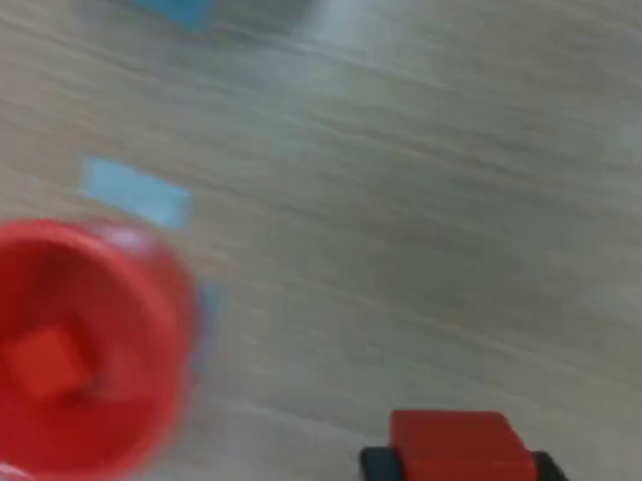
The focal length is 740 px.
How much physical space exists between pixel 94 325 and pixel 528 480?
0.227 meters

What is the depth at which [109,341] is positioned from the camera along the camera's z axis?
0.321 meters

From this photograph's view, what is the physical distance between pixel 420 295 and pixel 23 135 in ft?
0.595

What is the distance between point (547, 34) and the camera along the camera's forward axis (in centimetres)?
29.9

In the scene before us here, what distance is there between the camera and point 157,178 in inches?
12.39

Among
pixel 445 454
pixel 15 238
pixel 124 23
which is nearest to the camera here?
pixel 445 454

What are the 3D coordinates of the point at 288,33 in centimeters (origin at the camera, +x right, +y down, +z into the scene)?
(-1.3, -8.4, 30.3)

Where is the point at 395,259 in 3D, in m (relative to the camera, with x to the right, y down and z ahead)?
(0.032, 0.008, 0.316)

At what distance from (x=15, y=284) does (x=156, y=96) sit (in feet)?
0.314

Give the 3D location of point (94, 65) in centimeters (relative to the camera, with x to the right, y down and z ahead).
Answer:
(-9.4, -7.3, 30.8)

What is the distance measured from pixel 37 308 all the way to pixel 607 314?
0.241 m

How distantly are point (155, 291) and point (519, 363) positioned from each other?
0.534 feet

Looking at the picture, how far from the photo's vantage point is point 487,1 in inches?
11.72

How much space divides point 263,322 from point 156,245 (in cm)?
5.7

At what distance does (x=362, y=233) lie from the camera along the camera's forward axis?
0.315 metres

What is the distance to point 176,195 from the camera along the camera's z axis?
12.42 inches

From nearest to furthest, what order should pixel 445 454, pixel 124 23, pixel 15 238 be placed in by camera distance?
pixel 445 454 → pixel 15 238 → pixel 124 23

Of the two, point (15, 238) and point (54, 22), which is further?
point (54, 22)

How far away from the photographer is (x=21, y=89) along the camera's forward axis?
1.020 feet

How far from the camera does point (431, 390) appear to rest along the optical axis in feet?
1.067

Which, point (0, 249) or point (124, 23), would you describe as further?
point (124, 23)

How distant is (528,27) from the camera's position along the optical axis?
299 millimetres

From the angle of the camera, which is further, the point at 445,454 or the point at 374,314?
the point at 374,314
